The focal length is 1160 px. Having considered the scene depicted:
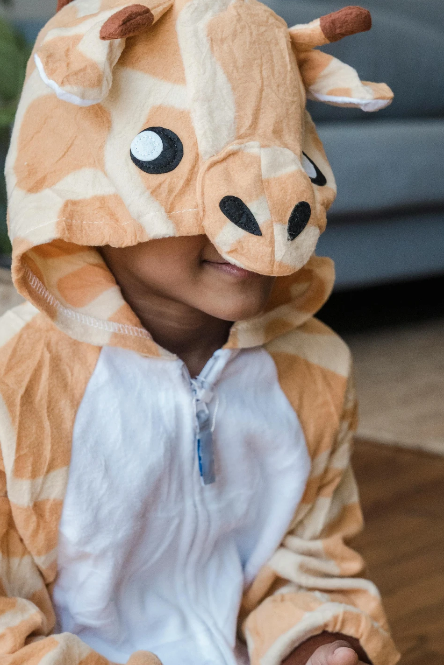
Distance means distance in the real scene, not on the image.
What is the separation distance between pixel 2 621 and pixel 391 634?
0.58 m

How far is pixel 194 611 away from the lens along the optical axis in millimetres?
733

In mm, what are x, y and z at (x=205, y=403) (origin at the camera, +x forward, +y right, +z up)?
(702, -10, -43)

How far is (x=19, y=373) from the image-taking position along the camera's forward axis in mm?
658

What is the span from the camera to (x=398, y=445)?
1757mm

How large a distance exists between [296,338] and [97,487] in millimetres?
183

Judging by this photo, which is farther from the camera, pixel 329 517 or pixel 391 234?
pixel 391 234

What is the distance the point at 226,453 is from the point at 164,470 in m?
0.05

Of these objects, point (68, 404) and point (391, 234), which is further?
point (391, 234)

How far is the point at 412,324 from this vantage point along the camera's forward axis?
2624mm

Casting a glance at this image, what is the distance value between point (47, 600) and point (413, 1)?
110 inches

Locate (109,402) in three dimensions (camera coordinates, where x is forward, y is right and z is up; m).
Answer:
(0.67, -0.06, -0.04)

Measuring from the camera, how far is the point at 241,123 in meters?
0.60

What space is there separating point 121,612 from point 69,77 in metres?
0.33

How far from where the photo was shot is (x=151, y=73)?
0.61 metres

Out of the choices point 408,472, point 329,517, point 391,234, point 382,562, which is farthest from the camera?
point 391,234

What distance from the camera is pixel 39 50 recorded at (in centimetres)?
61

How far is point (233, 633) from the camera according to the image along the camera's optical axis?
740mm

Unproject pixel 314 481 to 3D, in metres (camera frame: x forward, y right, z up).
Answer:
(0.76, 0.06, -0.10)

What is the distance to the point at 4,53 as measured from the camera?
6.60ft

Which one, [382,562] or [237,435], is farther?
[382,562]

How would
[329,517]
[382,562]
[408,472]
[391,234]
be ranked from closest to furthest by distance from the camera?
[329,517], [382,562], [408,472], [391,234]

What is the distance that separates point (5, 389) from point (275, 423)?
0.18 meters
